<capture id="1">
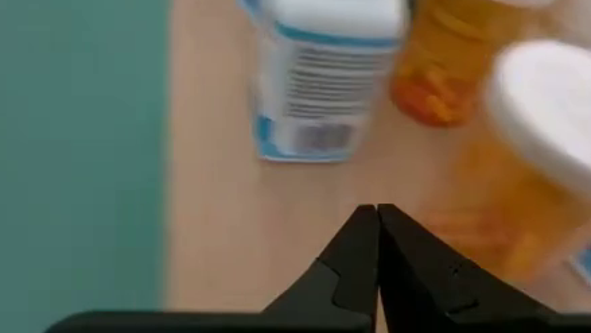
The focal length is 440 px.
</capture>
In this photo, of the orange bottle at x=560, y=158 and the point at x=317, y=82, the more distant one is the point at x=317, y=82.
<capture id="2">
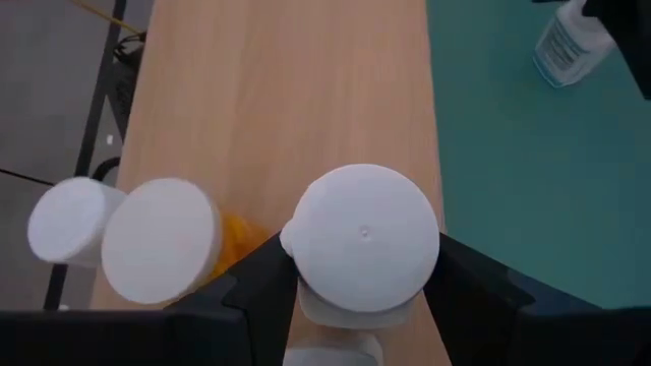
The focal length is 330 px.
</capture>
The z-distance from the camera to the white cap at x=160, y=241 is 4.5 in.
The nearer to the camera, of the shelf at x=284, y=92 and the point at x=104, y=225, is the point at x=104, y=225.
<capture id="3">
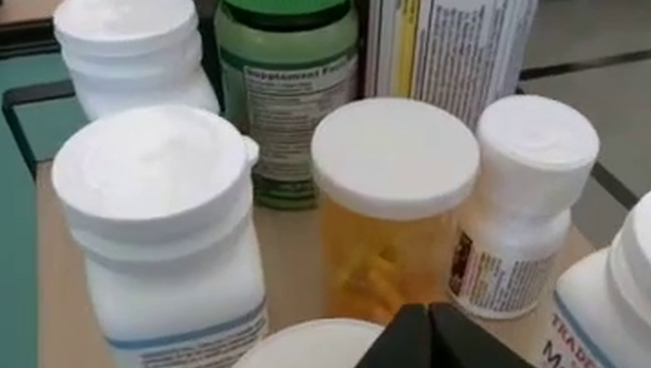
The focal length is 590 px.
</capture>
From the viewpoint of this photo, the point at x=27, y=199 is 15.4 in away.
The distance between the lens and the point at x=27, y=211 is 15.1 in.
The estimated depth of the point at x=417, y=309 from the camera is 4.0 in.
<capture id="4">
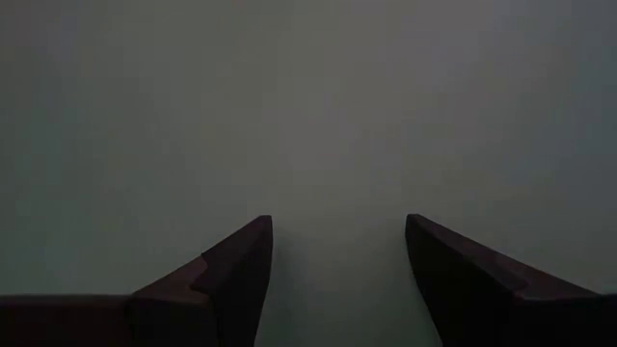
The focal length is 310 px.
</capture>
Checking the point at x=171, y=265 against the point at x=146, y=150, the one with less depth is the point at x=171, y=265.
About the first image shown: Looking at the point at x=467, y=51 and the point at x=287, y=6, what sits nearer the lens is the point at x=287, y=6.
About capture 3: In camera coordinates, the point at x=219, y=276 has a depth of 5.1 in.
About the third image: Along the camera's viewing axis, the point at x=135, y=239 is 4.4 in out.
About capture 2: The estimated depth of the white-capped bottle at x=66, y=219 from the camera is 4.8 in.
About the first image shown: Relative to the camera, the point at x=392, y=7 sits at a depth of 4.3 in.
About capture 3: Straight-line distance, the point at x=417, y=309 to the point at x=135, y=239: 2.1 in.
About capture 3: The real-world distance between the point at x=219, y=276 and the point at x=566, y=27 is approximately 89.5 in.
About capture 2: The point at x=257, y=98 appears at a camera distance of 8.0 in.
